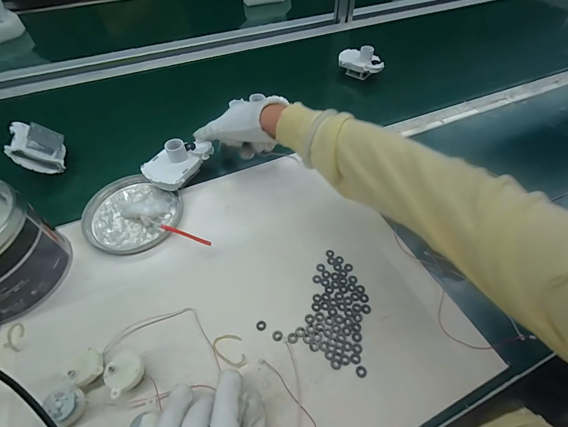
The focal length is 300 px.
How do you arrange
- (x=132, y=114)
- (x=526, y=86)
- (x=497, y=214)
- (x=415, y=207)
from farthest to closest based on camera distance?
(x=132, y=114), (x=526, y=86), (x=415, y=207), (x=497, y=214)

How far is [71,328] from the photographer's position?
0.320 meters

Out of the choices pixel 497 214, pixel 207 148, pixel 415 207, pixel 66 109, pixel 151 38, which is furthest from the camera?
pixel 151 38

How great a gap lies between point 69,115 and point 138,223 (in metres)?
0.551

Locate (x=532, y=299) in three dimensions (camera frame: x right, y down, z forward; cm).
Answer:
(16.3, 5.7, 19.4)

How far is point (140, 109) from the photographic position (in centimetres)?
86.1

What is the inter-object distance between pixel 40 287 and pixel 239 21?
964 mm

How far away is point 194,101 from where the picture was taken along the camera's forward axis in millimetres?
919

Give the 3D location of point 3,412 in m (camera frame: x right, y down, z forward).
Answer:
(-0.263, 0.186, 0.277)

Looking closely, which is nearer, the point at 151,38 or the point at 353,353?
the point at 353,353

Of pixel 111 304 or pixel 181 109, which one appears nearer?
pixel 111 304

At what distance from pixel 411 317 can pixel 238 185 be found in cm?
29.1

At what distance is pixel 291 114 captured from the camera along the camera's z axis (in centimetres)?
33.6

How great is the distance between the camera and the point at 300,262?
0.370m

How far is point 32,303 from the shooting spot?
13.11 inches

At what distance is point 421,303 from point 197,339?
25.4 centimetres

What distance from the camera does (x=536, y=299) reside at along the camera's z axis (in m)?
0.191

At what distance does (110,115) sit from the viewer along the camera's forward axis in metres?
0.821

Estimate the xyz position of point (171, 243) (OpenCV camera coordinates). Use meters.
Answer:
(-0.147, 0.038, 0.386)

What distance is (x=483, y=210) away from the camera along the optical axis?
21.9 centimetres

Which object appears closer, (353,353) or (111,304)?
(353,353)

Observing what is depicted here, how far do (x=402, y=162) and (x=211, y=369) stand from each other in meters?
0.272

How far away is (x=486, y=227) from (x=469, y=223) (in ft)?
0.039
